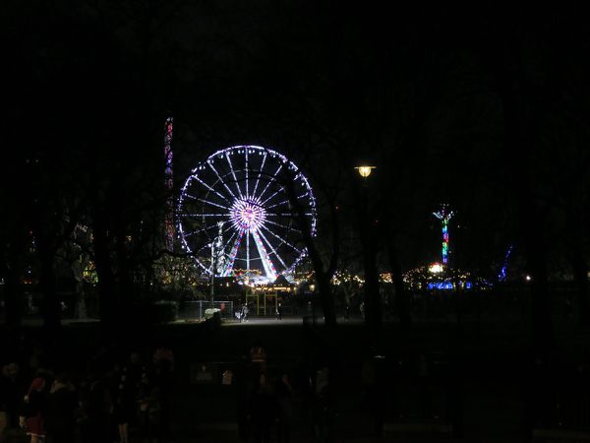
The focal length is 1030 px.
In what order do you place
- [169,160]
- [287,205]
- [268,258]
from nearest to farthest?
[169,160] < [287,205] < [268,258]

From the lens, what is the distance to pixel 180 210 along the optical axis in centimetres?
3572

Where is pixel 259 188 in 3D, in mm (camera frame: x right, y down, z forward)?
(-2339, -2147, 67438)

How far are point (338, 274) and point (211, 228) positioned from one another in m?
33.2

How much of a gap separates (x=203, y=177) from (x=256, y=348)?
126 feet

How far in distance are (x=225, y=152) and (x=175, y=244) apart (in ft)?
23.4

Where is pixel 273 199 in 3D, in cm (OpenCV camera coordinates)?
(-135, -141, 6606)

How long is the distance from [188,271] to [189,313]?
6453 mm

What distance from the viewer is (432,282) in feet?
225

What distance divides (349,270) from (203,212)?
28.4m

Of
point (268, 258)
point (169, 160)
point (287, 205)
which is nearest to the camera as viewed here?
point (169, 160)

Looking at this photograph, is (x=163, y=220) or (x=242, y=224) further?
(x=242, y=224)

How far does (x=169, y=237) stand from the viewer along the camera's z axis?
4450cm

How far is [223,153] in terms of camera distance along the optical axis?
60.4m

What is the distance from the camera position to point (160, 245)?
160 feet

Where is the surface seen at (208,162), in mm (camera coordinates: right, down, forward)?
(-4563, -3103, 54875)

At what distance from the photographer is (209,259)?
2625 inches

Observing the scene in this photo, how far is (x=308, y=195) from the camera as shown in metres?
60.2

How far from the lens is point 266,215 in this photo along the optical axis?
64.7 m

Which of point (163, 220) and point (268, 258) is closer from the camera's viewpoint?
point (163, 220)

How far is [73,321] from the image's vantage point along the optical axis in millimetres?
67750

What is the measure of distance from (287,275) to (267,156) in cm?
3460
